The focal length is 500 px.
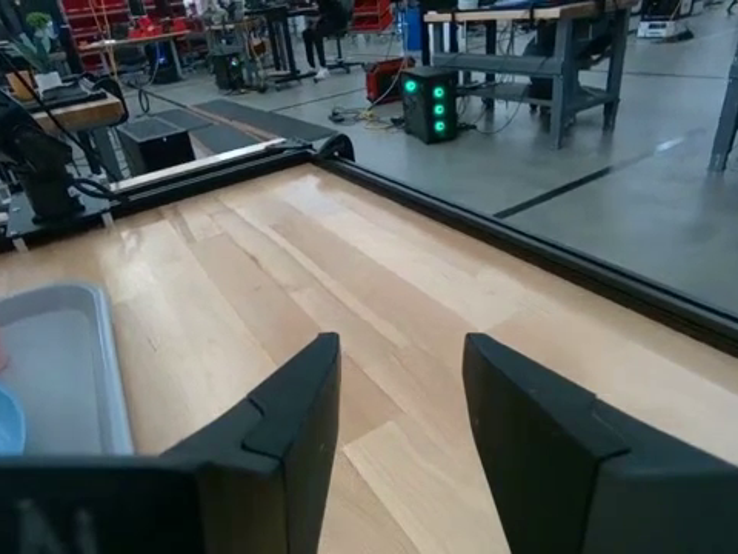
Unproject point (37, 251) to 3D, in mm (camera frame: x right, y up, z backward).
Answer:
(-420, 32, -606)

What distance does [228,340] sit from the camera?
1.308 ft

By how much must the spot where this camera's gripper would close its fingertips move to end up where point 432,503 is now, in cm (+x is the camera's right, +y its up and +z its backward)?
(2.6, -10.0, -14.7)

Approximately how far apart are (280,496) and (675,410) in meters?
0.311

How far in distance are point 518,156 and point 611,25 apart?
1.107m

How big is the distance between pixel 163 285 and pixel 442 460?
0.342 metres

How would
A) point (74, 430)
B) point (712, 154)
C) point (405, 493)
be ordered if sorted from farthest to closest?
point (712, 154), point (74, 430), point (405, 493)

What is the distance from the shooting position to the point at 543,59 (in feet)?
10.859

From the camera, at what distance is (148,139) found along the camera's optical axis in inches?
101.02

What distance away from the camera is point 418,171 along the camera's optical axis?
3.228 metres

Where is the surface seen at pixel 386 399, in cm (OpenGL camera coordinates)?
(1.1, -8.1, -32.6)

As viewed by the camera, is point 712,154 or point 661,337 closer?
point 661,337

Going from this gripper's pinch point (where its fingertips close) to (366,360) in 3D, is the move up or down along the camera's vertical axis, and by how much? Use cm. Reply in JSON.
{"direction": "down", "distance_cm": 4.4}

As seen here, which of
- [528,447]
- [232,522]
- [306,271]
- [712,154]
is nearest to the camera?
[232,522]

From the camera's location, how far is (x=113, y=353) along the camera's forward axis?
0.362m

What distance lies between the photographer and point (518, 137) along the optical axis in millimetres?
3623

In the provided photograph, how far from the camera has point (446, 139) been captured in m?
3.829

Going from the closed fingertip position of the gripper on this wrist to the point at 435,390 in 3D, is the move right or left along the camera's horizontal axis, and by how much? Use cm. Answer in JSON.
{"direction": "right", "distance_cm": 3.7}

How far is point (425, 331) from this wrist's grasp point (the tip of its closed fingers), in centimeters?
27.9

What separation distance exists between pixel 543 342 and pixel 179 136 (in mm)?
2719

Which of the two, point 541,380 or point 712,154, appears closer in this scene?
point 541,380

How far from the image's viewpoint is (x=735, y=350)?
1.080ft

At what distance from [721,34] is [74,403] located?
6.768 meters

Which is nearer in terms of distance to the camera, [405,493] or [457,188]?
[405,493]

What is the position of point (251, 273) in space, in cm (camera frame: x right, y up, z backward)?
(-12.0, 0.4, -49.7)

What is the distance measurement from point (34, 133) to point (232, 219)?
0.866 ft

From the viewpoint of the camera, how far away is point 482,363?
9.3cm
